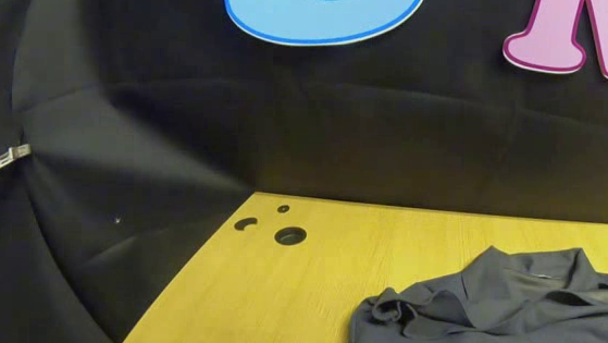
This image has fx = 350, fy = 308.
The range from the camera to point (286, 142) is 57 cm.
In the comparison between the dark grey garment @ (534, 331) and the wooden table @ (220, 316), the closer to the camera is the dark grey garment.
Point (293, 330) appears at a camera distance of 39 cm.
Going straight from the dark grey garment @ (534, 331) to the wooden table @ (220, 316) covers 41 cm.
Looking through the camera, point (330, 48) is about 44 cm away.
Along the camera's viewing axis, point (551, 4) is 30 cm out.
